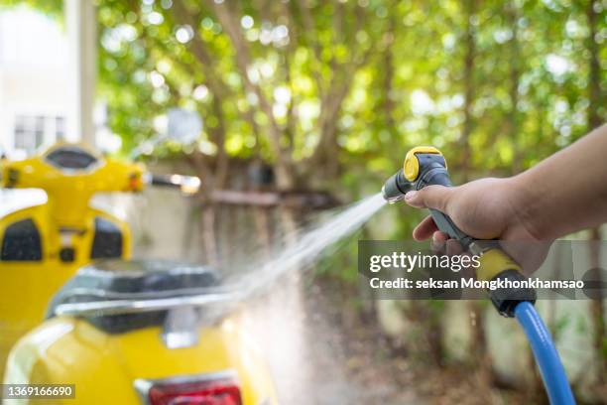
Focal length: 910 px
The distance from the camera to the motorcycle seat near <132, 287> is 1.41 meters.
